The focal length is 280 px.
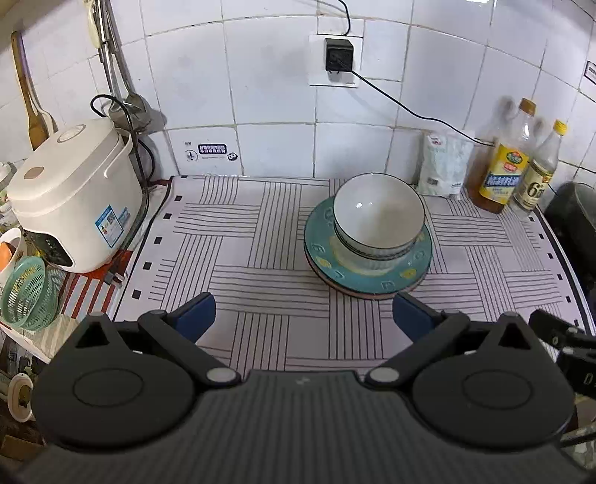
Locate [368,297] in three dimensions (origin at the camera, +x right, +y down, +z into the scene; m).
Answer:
(0.090, 0.086, 0.356)

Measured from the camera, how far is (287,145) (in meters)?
0.532

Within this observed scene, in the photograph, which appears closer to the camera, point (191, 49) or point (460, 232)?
point (191, 49)

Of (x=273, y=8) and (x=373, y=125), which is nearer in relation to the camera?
(x=273, y=8)

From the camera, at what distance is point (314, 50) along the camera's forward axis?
1.247 feet

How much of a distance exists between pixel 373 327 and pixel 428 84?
41.8 cm

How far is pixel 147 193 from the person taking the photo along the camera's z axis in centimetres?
55.2

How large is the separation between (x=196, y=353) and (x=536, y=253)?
0.652m

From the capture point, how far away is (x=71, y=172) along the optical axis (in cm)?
30.2

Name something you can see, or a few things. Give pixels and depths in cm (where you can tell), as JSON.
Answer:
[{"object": "green basket", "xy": [28, 294]}, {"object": "teal plate", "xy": [410, 276], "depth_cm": 37.9}, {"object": "white rice cooker", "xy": [71, 194], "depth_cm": 31.2}, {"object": "mat", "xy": [242, 238], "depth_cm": 47.3}]

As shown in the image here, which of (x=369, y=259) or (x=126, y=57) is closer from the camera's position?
(x=369, y=259)

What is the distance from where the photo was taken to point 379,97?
445 millimetres

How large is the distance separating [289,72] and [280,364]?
45.0 centimetres

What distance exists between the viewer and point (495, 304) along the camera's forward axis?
14.74 inches

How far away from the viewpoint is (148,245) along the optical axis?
46.1 centimetres

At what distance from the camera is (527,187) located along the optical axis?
1.524 feet

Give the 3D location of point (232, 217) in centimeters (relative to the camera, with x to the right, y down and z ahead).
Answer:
(-12.4, -2.7, 50.5)

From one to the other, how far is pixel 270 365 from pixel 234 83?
0.454 metres
